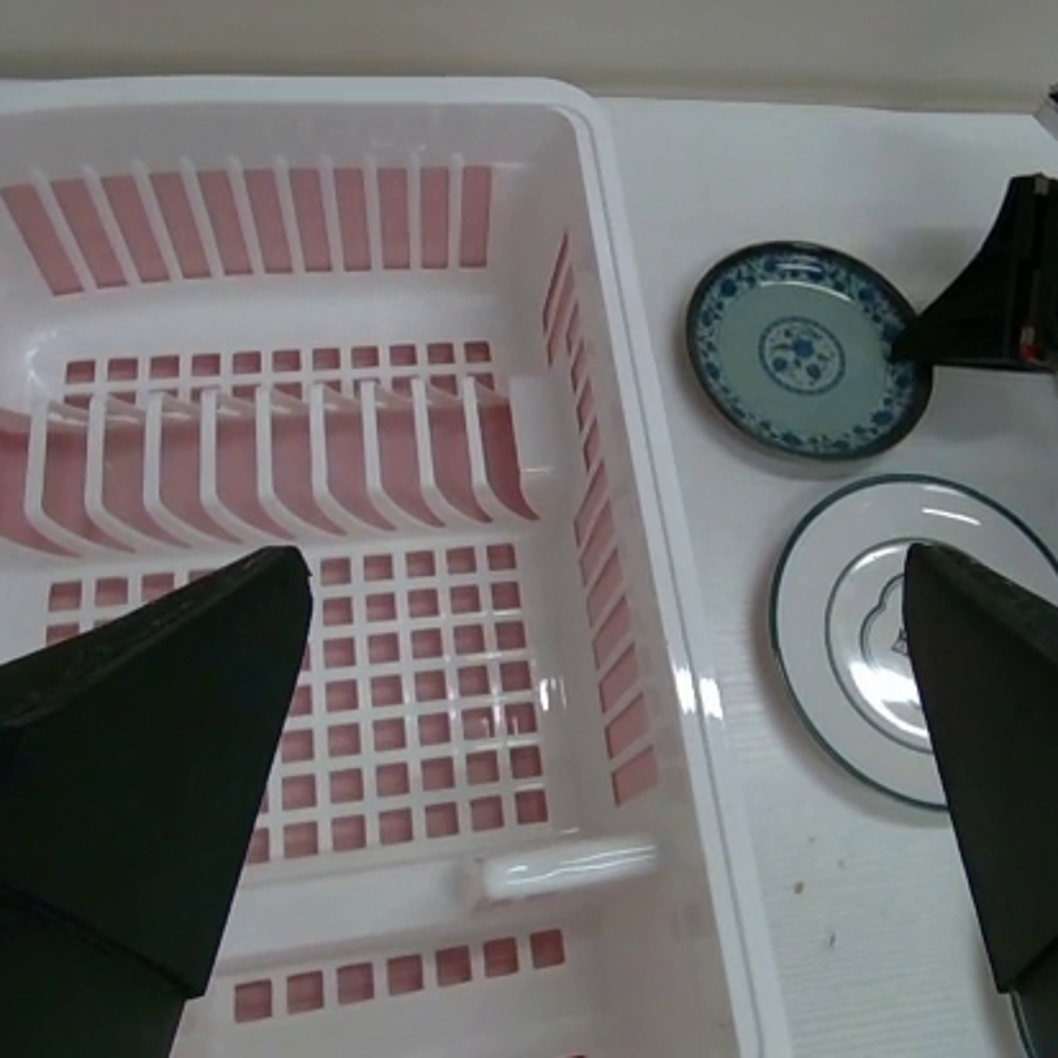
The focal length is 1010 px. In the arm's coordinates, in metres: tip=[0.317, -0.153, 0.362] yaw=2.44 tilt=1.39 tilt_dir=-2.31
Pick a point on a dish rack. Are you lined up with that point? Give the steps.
Dish rack: pixel (149, 329)
Where the gripper would land if it went straight down: (480, 850)
Gap right in the image ≈ -0.185 m
Gap up in the image ≈ 0.245 m
Image right, in the arm's axes = (cos(yaw), sin(yaw)) = (cos(2.44), sin(2.44)) = (-0.764, 0.645)
Image up, in the arm's axes = (-sin(yaw), cos(yaw)) = (-0.645, -0.764)
Move = gap right · image right + gap up · image up = -0.185 · (-0.764, 0.645) + 0.245 · (-0.645, -0.764) = (-0.017, -0.307) m
New position = tip + move = (0.317, -0.153) + (-0.017, -0.307) = (0.300, -0.460) m
Length of the move = √((-0.017)² + (-0.307)²) = 0.307 m
Lined up (within 0.02 m)? 0.307 ≥ 0.02, so no
